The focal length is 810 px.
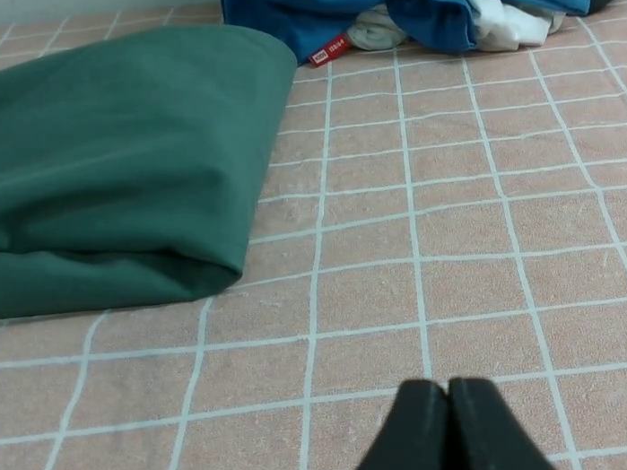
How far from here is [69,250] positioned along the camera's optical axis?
407mm

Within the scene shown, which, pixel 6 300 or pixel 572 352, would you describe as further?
pixel 6 300

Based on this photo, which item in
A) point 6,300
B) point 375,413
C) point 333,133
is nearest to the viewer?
point 375,413

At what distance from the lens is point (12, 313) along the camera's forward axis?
0.402 metres

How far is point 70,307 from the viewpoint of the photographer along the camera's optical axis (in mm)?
398

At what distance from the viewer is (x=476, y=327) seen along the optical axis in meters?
0.346

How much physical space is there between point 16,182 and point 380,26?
28.7 centimetres

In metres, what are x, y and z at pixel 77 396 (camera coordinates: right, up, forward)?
(-0.096, -0.067, 0.353)

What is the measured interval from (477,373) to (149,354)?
0.470ft

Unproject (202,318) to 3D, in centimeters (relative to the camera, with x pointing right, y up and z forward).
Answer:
(-5.0, -3.8, 38.1)

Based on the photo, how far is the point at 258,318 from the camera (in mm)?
375

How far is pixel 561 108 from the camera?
1.628ft

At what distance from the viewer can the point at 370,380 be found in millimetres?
331

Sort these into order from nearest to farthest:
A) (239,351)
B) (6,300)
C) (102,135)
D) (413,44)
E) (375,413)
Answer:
(375,413), (239,351), (6,300), (102,135), (413,44)

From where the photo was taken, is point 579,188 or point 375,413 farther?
point 579,188

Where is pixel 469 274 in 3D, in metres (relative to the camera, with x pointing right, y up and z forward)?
(0.073, -0.018, 0.376)

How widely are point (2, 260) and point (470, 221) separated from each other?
22.4cm

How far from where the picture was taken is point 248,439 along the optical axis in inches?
12.48

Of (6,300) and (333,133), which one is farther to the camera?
(333,133)

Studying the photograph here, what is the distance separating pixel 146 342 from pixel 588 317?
0.194m

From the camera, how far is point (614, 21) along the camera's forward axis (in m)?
0.596

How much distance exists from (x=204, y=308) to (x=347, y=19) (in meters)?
0.285

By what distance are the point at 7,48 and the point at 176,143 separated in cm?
36.5
